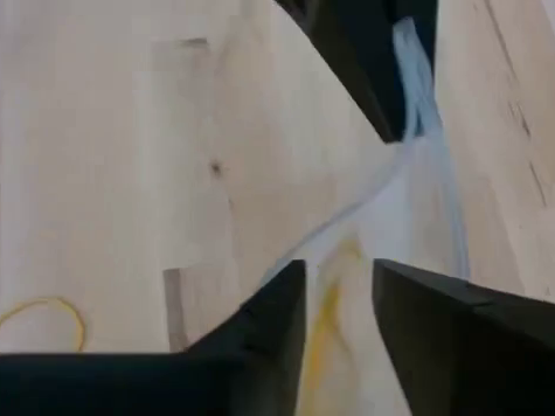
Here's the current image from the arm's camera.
[request] Could you estimate how far point (11, 346) is from the camera? I need it in cm.
[reply] Approximately 21.2 cm.
[request] What distance is point (13, 159) from the camera at? I need it in cm.
[reply] Approximately 24.0 cm.
[request] Tell me: point (96, 261) or point (206, 67), which is nearer the camera?
[reply] Point (96, 261).
